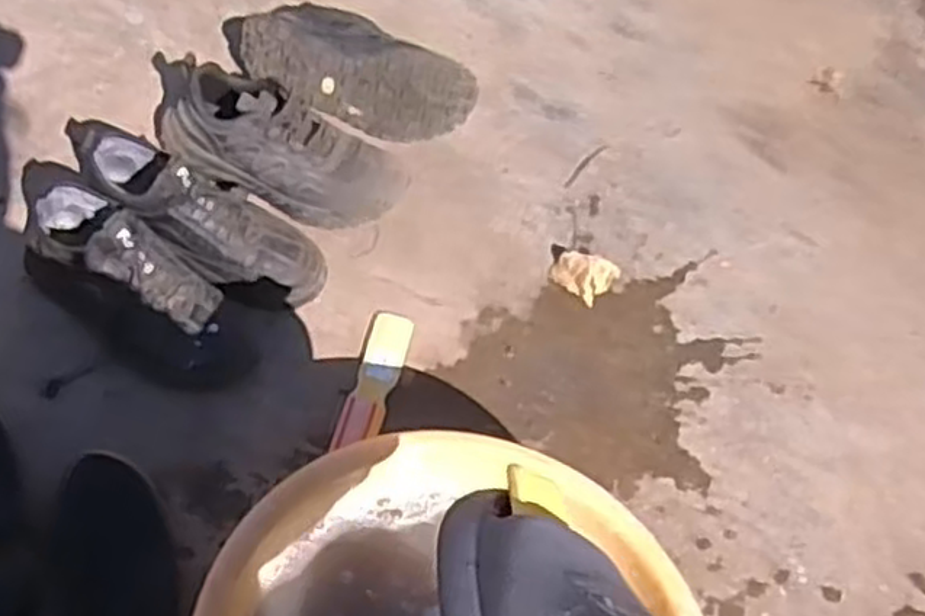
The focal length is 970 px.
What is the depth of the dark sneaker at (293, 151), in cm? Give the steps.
Edges: (153, 64), (402, 186)
Real size across the view ~ 32.1 cm
Size in pixels = sqrt((402 - 153)**2 + (186 - 64)**2) = 277 px
Depth = focal length * real size / size in pixels = 970 * 32.1 / 277 = 112.4 cm
